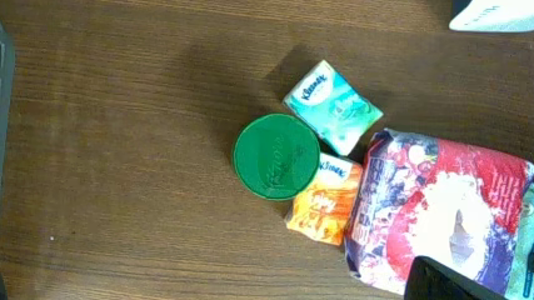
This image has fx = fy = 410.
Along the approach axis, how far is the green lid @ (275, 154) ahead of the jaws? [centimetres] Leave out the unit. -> 20.3
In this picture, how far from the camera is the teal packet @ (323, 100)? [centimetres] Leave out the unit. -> 36.0
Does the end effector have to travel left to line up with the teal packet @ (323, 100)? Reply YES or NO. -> NO
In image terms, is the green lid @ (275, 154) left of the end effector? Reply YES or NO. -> NO
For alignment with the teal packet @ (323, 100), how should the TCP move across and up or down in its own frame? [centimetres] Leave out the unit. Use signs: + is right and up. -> [10.1, -5.6]
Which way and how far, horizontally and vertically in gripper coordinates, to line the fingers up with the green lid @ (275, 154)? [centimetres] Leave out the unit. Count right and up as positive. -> [5.0, -7.5]
